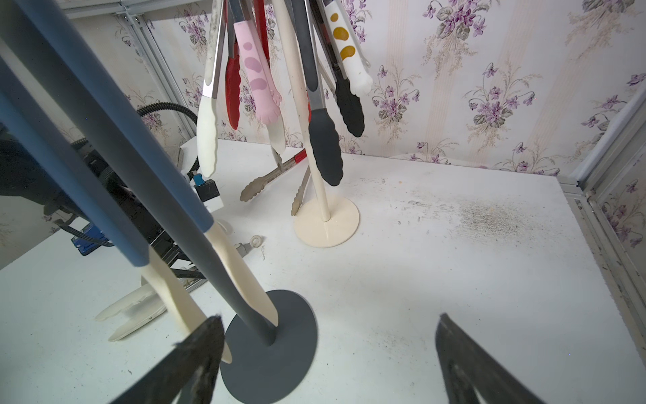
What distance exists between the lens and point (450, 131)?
569mm

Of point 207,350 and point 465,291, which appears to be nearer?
point 207,350

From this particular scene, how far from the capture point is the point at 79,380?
0.326 m

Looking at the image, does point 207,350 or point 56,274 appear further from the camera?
point 56,274

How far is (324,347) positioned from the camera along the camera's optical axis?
1.033 feet

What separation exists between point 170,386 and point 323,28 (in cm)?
31.4

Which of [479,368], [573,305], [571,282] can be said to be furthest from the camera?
[571,282]

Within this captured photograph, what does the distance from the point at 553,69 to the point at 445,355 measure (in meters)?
0.601

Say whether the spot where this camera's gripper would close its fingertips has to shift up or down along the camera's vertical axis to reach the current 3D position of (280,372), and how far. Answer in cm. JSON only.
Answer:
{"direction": "down", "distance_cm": 16.1}

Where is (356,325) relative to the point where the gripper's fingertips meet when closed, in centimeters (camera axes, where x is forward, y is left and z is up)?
(23.4, -4.4, -11.8)

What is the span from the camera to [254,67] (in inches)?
9.76

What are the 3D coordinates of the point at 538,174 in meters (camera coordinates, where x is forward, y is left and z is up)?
(0.542, -0.510, 0.058)

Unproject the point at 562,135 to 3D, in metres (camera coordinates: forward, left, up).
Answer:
(0.484, -0.507, 0.131)

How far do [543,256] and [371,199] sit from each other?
0.299m

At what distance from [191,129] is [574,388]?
1.119 metres

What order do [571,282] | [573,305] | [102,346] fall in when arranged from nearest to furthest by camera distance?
[573,305], [571,282], [102,346]

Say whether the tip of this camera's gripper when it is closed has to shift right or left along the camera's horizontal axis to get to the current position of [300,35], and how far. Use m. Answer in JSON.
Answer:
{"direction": "left", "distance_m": 0.025}

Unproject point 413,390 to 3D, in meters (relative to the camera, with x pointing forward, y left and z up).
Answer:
(0.271, -0.105, -0.211)

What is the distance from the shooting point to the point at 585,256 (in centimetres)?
35.7

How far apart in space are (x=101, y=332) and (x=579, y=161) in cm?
97.4

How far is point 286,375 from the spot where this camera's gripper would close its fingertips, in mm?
264

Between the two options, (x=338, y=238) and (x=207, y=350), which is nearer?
(x=207, y=350)

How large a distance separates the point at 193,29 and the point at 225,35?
1.845ft

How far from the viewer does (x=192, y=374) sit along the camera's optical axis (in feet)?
0.255

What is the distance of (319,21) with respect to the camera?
0.260 meters

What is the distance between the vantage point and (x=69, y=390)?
32.0 centimetres

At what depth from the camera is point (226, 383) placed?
29.9 cm
